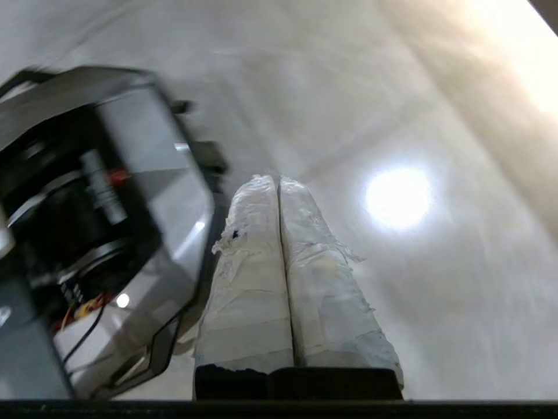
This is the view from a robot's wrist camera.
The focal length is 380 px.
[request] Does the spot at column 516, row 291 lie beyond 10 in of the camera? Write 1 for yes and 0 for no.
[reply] 1
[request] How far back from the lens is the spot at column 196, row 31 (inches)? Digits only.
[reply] 28.4
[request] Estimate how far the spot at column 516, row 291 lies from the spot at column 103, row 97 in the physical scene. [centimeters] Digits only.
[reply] 69.4
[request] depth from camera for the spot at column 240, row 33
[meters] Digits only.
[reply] 0.704
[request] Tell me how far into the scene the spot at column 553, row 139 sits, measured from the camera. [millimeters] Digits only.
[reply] 596
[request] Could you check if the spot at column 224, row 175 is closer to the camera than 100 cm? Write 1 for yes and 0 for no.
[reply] 1
